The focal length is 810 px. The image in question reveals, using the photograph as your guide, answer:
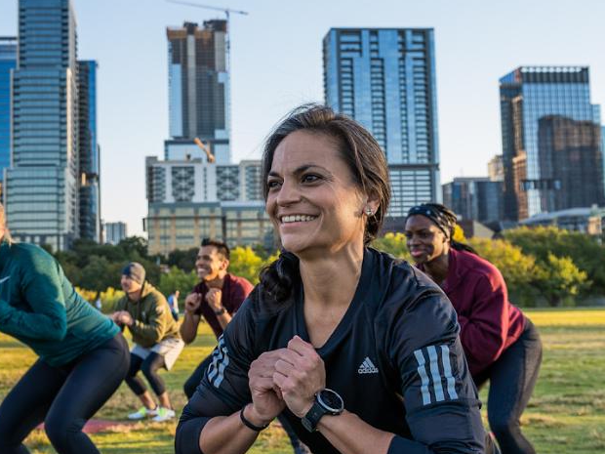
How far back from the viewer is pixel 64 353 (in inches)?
213

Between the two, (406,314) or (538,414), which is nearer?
(406,314)

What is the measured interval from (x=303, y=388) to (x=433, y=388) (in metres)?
0.34

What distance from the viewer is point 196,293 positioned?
27.0 ft

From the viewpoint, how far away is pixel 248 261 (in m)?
66.0

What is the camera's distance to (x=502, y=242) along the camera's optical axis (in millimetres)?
80504

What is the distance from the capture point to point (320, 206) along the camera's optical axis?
2480mm

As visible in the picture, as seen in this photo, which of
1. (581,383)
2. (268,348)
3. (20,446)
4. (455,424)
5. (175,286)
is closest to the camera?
(455,424)

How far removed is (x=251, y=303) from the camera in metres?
2.71

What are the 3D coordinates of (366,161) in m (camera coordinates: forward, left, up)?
(2.57, -0.20, 0.20)

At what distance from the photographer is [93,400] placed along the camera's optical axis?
17.6ft

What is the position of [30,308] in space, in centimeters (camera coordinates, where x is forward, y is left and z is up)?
(516, 178, -53)

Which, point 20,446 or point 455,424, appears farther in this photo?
point 20,446

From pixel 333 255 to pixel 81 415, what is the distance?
10.9 feet

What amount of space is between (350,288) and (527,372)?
12.0 feet

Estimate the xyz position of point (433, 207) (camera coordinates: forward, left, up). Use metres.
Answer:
(5.76, -0.90, 0.14)

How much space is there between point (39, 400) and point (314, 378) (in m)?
3.73

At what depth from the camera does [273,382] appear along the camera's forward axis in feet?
7.42

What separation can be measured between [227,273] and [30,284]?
4.09 m

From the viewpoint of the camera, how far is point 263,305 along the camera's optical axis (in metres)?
2.66

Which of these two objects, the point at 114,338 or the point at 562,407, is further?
the point at 562,407

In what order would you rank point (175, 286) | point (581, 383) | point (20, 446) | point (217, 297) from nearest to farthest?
point (20, 446) → point (217, 297) → point (581, 383) → point (175, 286)

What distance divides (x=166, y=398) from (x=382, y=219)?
370 inches
